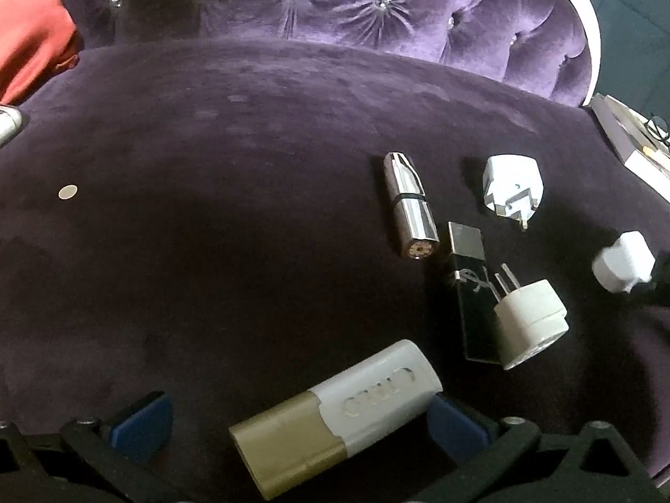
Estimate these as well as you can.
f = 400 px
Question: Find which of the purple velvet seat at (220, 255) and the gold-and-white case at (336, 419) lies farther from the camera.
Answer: I think the purple velvet seat.

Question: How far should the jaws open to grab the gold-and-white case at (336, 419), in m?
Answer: 0.029 metres

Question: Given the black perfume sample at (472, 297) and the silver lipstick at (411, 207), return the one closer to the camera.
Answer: The black perfume sample sits closer.

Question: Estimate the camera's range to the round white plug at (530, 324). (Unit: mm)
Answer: Roughly 155 millimetres.

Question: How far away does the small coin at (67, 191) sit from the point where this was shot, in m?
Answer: I'd say 0.193 metres.

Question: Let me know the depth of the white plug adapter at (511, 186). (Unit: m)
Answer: It's roughly 0.220 metres from the lens.

